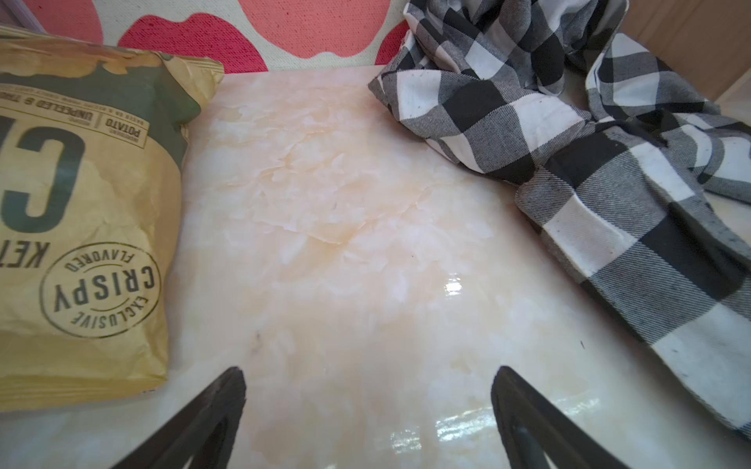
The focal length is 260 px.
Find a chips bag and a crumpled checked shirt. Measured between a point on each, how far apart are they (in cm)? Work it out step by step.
Chips bag: at (81, 226), depth: about 13.2 cm
Crumpled checked shirt: at (568, 142), depth: about 17.5 cm
Gap across the image: about 28.3 cm
Depth gap = 17.5 - 13.2 = 4.3 cm
Distance = sqrt(gap across the image^2 + depth gap^2) = sqrt(28.3^2 + 4.3^2) = 28.6 cm
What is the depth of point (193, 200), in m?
0.211
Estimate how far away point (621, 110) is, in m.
0.297
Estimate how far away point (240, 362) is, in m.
0.148
